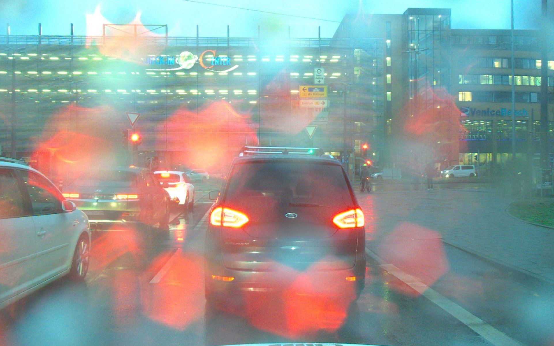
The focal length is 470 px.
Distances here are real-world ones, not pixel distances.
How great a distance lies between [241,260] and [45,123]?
85.3 metres

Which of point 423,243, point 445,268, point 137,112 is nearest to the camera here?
point 445,268

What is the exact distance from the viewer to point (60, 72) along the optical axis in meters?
80.2

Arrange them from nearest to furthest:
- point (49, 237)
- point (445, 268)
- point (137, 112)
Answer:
point (49, 237) < point (445, 268) < point (137, 112)

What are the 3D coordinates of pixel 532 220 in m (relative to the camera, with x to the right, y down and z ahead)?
(6.73, 1.18, 12.23)

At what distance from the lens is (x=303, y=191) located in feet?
15.7

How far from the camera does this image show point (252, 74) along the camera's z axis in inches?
1059

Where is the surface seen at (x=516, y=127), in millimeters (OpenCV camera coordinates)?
(11864, -2133, 23027)

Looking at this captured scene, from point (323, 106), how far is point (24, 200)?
23.2 m

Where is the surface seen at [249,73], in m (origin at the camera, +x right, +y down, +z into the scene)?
(-1.57, -5.45, 26.86)

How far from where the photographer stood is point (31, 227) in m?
4.90

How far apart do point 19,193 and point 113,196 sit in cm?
495

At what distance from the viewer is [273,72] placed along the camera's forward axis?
26.9m

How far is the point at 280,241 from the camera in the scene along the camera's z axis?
467 cm

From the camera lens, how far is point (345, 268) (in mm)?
4744

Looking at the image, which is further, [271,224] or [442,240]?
[442,240]

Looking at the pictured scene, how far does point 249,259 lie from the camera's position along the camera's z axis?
183 inches

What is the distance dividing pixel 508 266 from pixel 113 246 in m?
7.44

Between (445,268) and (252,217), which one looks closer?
(252,217)

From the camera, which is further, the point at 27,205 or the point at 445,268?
the point at 445,268

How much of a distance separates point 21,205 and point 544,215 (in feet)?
43.6

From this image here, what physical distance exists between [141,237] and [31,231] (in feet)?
16.5

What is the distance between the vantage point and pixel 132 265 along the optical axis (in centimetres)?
965
